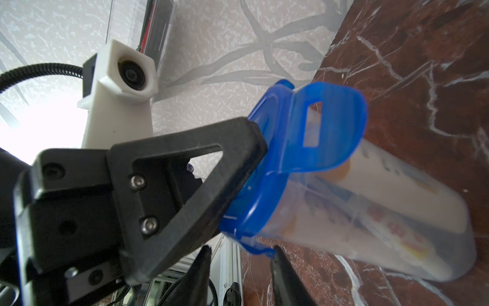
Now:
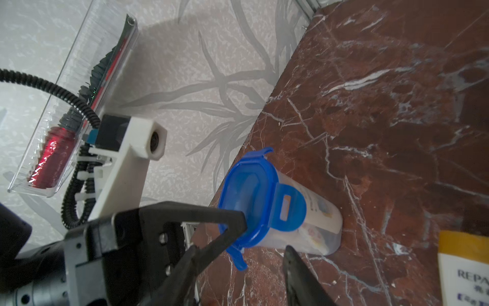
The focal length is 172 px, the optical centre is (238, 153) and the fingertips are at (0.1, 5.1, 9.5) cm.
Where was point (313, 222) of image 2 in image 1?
[390, 202]
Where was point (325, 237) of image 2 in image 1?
[434, 241]
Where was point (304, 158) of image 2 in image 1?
[383, 114]
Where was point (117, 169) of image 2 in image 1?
[91, 112]
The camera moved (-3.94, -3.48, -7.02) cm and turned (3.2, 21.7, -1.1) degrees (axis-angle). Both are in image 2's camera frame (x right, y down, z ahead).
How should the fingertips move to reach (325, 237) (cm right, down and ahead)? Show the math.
Match in image 1: (434, 241)
Lens distortion: small
Without the rotation = (434, 241) rotated by (-3.2, -21.7, 1.1) degrees = (327, 231)
Disparity in y = 231 − 237 = -6 px, too small to triangulate
Depth by eye ≈ 20.0 cm
Right of the camera ≈ 10.1 cm
Down from the camera ≈ 9.0 cm
From the fingertips = (right, down, depth) − fingertips = (10.1, 9.0, 20.0) − (0.1, 5.1, 9.5) = (10.0, 3.9, 10.5) cm
Between the fingers? no
